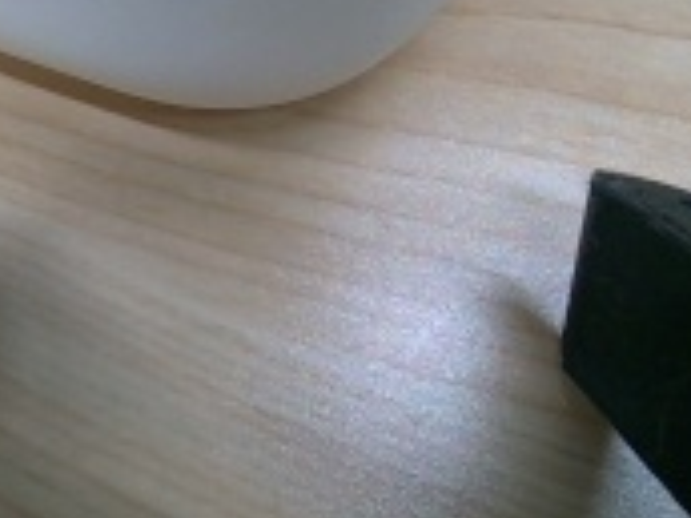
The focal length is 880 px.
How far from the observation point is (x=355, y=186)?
0.116 meters

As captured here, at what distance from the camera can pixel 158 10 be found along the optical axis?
8.9 centimetres

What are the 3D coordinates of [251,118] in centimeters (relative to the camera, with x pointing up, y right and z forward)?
(1.9, -1.3, 11.7)

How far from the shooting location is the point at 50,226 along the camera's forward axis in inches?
4.16

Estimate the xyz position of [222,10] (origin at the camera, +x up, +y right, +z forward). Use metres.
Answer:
(0.026, -0.013, 0.089)

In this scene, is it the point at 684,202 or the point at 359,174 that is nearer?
the point at 684,202

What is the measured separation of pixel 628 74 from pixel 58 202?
82 mm

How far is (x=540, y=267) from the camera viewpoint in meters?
0.116

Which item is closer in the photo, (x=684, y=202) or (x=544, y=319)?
(x=684, y=202)

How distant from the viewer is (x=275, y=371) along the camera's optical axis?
0.104m

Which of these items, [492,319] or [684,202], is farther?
[492,319]

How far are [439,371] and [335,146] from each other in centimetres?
3.2

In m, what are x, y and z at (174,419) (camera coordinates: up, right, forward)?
(-0.018, -0.020, 0.099)

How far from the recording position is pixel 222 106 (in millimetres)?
106

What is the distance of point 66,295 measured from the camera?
10.3cm

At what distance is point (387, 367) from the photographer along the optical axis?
0.107m

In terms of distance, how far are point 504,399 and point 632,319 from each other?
0.078 feet

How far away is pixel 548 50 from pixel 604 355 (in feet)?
0.179

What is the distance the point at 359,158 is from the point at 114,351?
4.1cm

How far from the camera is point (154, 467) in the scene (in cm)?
9.7

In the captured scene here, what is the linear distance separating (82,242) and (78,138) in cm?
1.5
